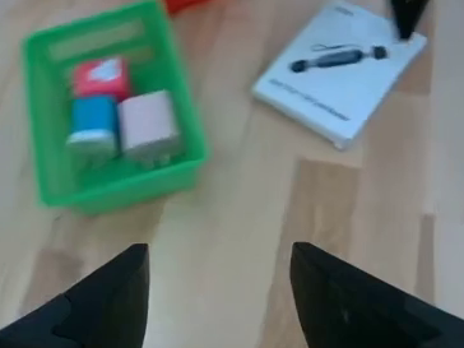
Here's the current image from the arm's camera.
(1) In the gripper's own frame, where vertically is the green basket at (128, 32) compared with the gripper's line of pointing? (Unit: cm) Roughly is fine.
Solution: up 6 centimetres
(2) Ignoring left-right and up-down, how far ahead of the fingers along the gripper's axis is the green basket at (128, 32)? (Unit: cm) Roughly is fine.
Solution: 27 centimetres
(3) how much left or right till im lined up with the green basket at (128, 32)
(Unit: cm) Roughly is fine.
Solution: left 6 centimetres
